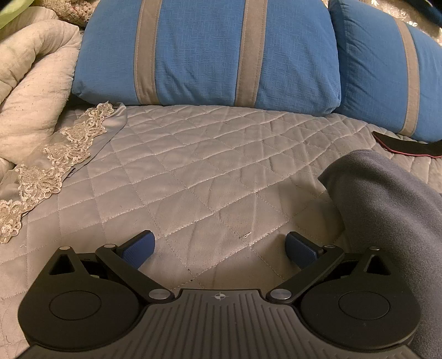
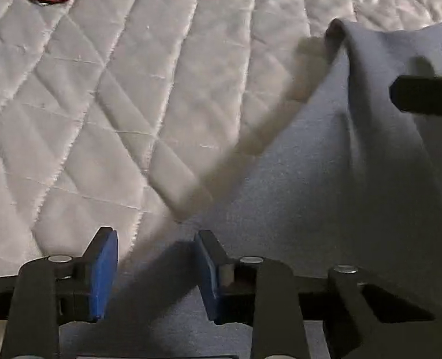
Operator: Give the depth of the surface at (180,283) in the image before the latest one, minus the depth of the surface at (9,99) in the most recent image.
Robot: -3.7 inches
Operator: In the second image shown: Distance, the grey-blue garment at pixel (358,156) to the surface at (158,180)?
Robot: about 4.1 inches
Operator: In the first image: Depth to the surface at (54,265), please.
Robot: about 2.4 inches
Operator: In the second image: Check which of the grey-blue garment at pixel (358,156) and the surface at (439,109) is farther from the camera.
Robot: the grey-blue garment at pixel (358,156)
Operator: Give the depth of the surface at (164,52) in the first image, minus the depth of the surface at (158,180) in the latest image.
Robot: 3.9 inches
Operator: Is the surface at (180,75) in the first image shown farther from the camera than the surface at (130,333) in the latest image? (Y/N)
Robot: Y
